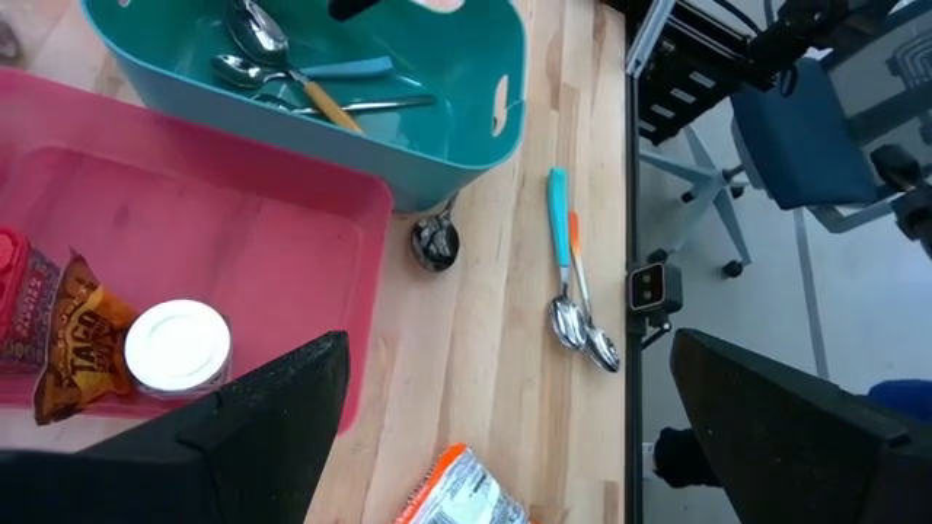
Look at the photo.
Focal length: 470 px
How is the food packet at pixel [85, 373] positioned relative to the gripper's fingertips? Answer with x, y, z in m, where the camera axes are x right, y down, z forward.
[-0.198, 0.033, 0.118]
